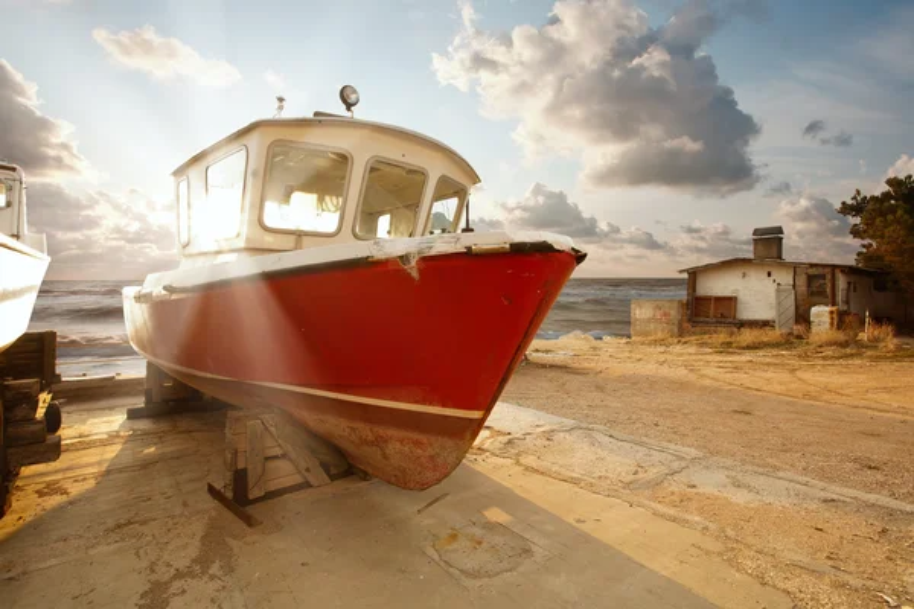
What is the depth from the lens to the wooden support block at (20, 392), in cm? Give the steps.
Edges: (0, 389), (40, 387)
Real size parallel to the image plane ≈ 29.8 cm
Size in the image = √((40 − 0)² + (389 − 387)²) = 40 px
Focal length ≈ 450 px
Depth = focal length × real size ÷ size in the image = 450 × 29.8 ÷ 40 = 335.2 cm
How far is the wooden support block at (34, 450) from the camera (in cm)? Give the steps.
Edges: (7, 455), (61, 439)
Real size parallel to the image plane ≈ 39.8 cm
Size in the image = √((61 − 7)² + (455 − 439)²) = 56 px
Depth = focal length × real size ÷ size in the image = 450 × 39.8 ÷ 56 = 319.8 cm
